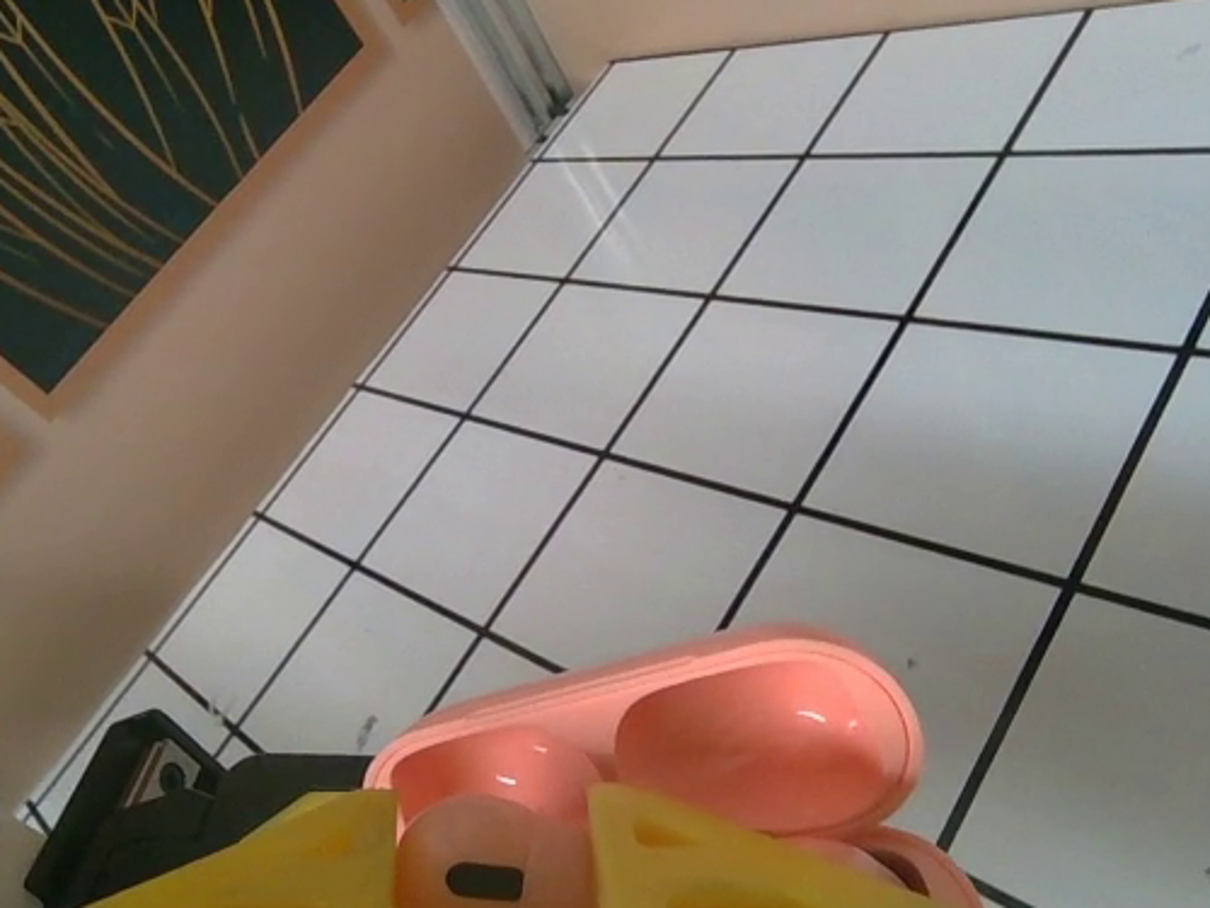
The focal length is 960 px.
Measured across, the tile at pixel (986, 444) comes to 9.3 cm.
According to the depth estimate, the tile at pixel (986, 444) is 34.8 cm from the camera.
